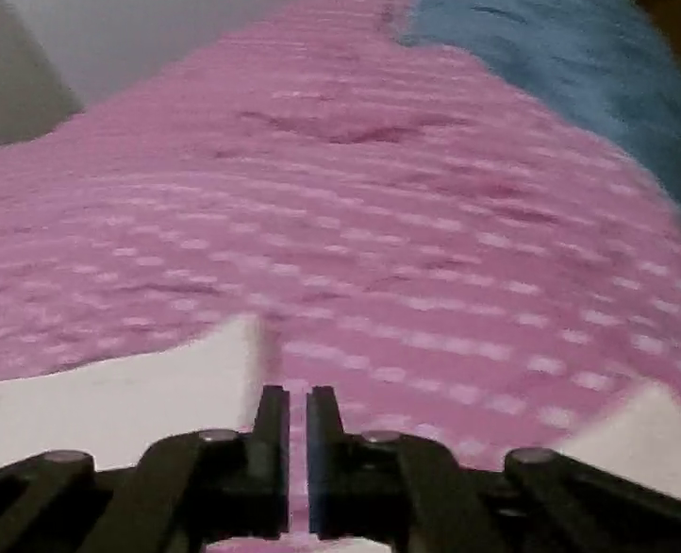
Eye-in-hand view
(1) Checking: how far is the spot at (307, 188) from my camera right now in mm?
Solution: Looks like 500 millimetres.
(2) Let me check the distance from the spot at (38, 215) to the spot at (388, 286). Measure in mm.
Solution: Around 711 millimetres.
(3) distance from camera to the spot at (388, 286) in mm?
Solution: The spot at (388, 286) sits about 414 millimetres away.
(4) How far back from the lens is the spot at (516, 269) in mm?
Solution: Around 381 millimetres.
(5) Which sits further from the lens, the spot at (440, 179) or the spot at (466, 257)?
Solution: The spot at (440, 179) is farther.
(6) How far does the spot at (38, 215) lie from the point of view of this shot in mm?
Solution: Looks like 946 millimetres.
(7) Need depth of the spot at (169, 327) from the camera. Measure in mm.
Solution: I'd say 457 millimetres.
